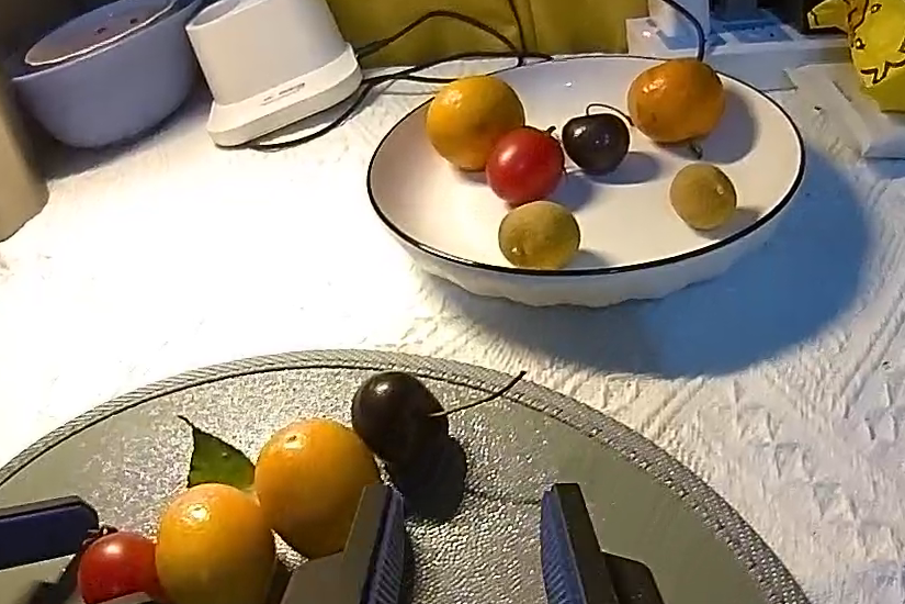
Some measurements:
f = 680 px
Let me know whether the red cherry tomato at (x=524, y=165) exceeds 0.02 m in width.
yes
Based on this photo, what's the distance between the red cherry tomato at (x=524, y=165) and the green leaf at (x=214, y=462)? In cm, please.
15.9 cm
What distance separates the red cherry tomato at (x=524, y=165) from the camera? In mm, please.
260 mm
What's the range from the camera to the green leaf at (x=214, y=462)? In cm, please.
20.0 cm
